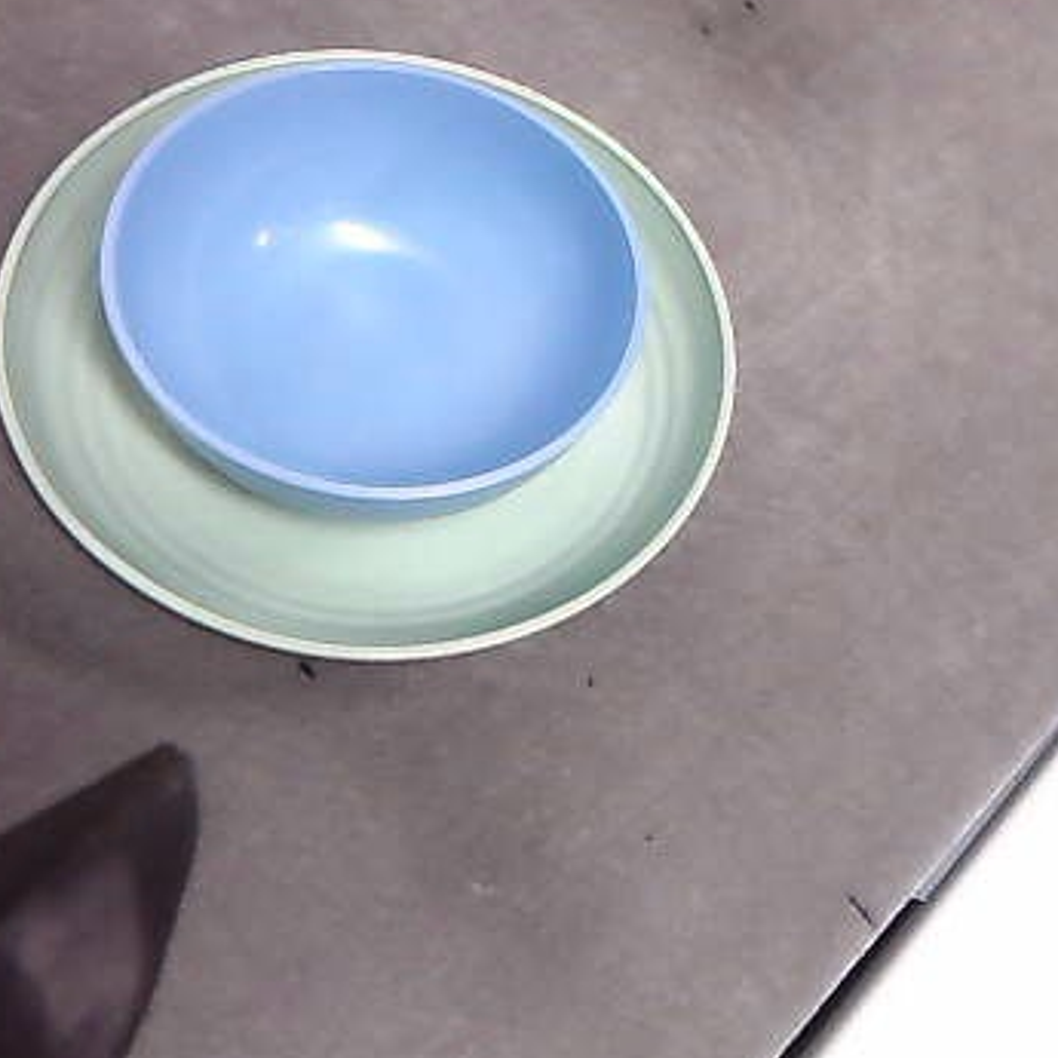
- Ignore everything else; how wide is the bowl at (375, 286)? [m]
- About 0.140 m.
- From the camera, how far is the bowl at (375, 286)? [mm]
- Roughly 411 mm.
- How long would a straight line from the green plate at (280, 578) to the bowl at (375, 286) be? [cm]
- approx 9.5 cm
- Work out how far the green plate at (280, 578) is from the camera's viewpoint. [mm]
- Estimated at 362 mm.
